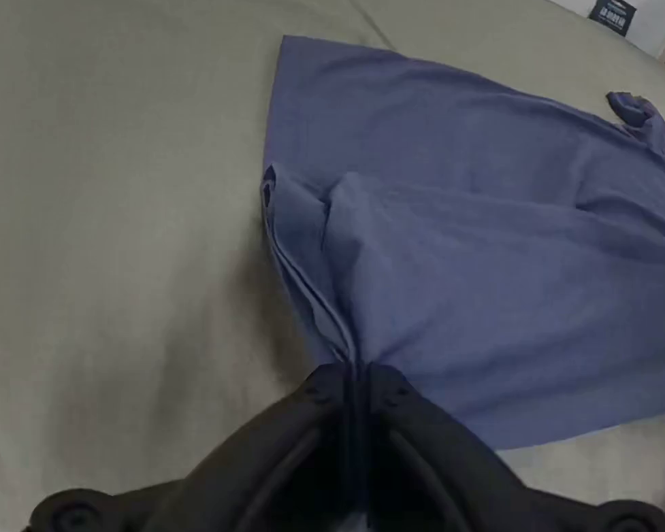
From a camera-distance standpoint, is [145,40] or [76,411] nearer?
[76,411]

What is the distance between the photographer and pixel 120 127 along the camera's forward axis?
0.207 m

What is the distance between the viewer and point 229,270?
18.0cm

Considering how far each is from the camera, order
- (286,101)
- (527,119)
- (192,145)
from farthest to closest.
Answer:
(527,119)
(286,101)
(192,145)

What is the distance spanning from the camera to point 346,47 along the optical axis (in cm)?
29.0

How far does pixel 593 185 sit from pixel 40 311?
37.1cm

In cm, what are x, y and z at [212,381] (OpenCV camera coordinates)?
(-5.1, 5.0, 15.5)

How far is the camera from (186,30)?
0.890 feet

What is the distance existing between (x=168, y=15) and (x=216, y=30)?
57 mm

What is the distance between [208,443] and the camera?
14.3 cm

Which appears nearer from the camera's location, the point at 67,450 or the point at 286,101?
the point at 67,450

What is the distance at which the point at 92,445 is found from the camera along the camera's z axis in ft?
0.426

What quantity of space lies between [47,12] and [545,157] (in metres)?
0.479

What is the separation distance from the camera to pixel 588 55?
1.764ft

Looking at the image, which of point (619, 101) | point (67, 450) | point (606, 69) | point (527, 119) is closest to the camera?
point (67, 450)

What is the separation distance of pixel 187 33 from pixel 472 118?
9.74 inches

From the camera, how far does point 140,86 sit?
0.228 m

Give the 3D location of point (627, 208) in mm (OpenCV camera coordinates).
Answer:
(241, -39, 253)

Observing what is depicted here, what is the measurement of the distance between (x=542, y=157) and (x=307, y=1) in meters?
0.290

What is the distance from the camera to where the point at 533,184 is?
0.806 feet

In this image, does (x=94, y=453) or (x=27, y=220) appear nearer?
(x=94, y=453)

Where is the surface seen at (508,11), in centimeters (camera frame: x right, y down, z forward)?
(32.2, -45.9, 55.1)

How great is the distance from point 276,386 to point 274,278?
0.051 meters
